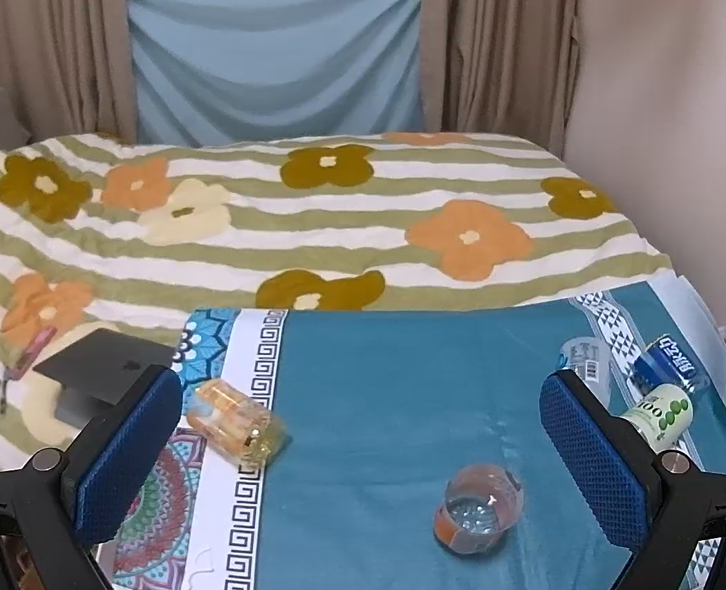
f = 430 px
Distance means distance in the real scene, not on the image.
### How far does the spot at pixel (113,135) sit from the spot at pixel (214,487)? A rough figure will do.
A straight line from the spot at pixel (214,487) to the spot at pixel (113,135) would be 143 centimeters long.

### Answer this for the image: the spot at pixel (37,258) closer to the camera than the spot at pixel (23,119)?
yes

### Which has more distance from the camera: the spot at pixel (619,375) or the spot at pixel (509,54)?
In terms of distance to the camera, between the spot at pixel (509,54) and the spot at pixel (619,375) the larger belongs to the spot at pixel (509,54).

